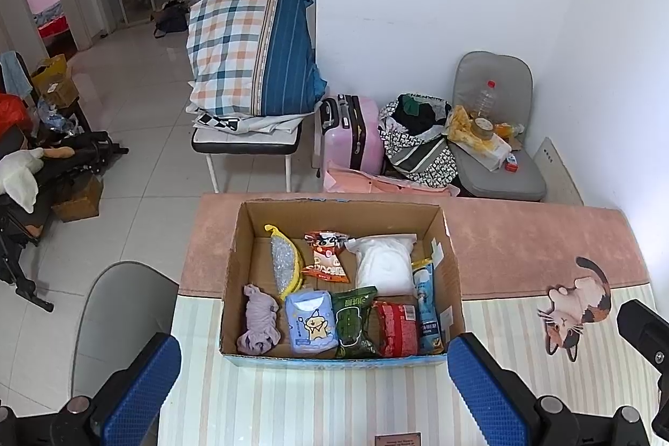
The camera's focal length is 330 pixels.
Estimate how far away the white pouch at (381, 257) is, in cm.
55.2
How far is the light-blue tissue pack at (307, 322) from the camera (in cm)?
49.8
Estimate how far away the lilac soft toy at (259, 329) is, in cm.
51.0
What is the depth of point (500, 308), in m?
0.534
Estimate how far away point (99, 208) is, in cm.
156.6
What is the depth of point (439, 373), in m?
0.479
